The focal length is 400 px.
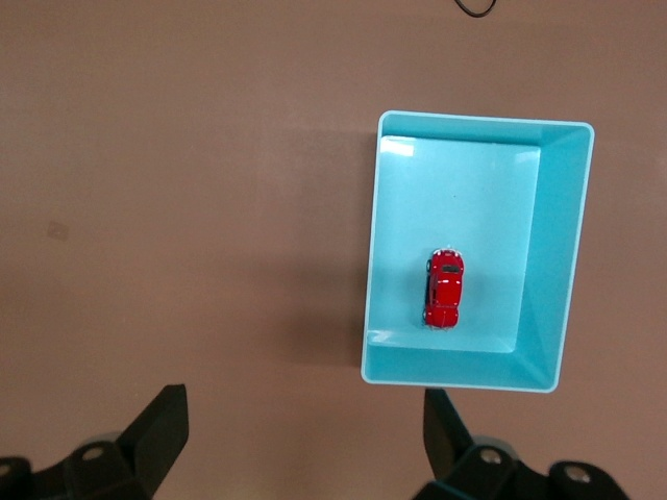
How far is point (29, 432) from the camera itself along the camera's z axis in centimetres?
61.1

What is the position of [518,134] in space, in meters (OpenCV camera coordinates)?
(0.227, -0.146, 0.500)

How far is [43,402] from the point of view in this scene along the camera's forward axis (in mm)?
605

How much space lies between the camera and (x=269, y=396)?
598 mm

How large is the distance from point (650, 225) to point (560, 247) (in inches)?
7.22

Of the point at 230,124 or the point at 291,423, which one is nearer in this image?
the point at 230,124

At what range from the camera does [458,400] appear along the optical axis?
0.593 metres

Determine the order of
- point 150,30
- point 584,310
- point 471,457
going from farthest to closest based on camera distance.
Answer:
point 584,310 > point 150,30 > point 471,457

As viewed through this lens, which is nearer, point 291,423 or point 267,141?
point 267,141

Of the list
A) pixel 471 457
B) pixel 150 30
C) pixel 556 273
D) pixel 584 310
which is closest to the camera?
pixel 471 457

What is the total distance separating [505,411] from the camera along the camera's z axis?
595mm

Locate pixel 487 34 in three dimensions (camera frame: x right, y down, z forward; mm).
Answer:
(200, -287, 529)

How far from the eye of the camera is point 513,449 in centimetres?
60.3

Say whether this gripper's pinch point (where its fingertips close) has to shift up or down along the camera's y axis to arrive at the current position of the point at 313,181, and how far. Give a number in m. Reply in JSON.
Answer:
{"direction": "up", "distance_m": 0.156}

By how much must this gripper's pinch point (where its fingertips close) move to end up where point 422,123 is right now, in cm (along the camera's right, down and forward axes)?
(11.2, -21.0, 30.7)

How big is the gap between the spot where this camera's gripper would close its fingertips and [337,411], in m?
0.471

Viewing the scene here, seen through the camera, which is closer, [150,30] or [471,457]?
[471,457]

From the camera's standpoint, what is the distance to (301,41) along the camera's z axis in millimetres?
533

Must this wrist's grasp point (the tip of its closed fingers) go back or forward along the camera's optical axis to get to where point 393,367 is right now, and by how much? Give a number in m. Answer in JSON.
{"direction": "forward", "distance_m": 0.353}

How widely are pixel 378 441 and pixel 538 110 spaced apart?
1.715ft

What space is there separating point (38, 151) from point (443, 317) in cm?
60.1

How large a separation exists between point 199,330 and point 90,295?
167 millimetres

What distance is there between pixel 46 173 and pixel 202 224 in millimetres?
230

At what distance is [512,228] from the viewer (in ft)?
1.827

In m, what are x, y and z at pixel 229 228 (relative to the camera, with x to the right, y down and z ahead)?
(-0.149, -0.032, 0.567)

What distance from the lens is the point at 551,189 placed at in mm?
512

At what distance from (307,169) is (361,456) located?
1.427 feet
